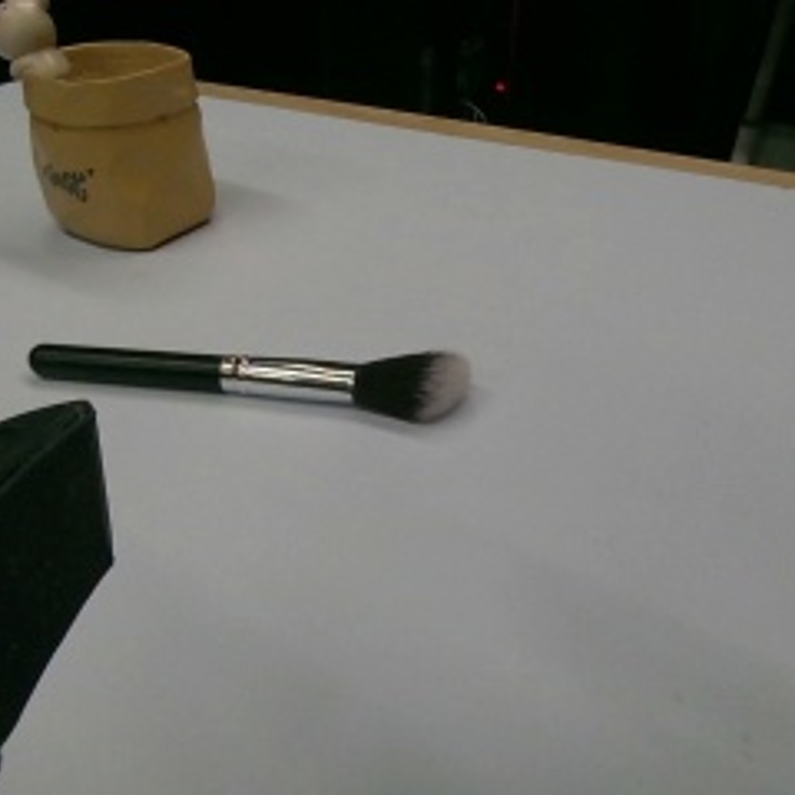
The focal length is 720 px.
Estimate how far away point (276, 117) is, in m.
0.508
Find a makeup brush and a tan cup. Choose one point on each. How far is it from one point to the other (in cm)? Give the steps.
Makeup brush: at (409, 389), depth ≈ 22.0 cm
Tan cup: at (114, 114), depth ≈ 30.0 cm
Gap across the image ≈ 16.8 cm
Depth gap = 30.0 - 22.0 = 8.0 cm
Straight-line distance = sqrt(gap across the image^2 + depth gap^2) = sqrt(16.8^2 + 8.0^2) = 18.6 cm
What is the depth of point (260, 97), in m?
0.581
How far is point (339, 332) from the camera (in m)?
0.275
